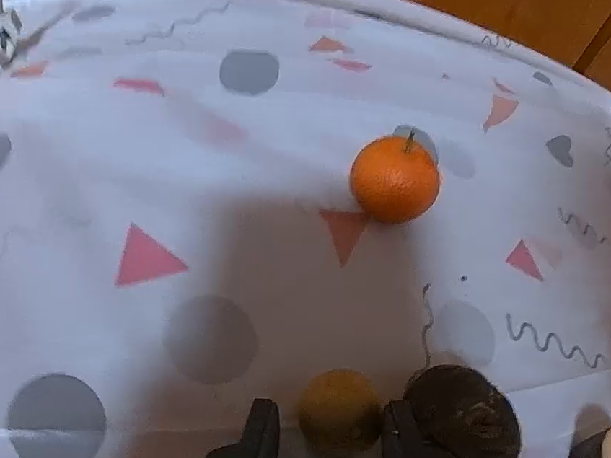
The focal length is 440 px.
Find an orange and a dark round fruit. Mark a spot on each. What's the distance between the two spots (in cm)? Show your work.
Orange: at (393, 171), depth ≈ 17.7 cm
Dark round fruit: at (465, 415), depth ≈ 13.2 cm
Gap in the image plane ≈ 9.1 cm
Depth gap = 17.7 − 13.2 = 4.5 cm
Straight-line distance = √(gap in the image plane² + depth gap²) = √(9.1² + 4.5²) = 10.2 cm
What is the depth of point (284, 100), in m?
0.214
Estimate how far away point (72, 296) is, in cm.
12.9
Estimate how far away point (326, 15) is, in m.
0.283
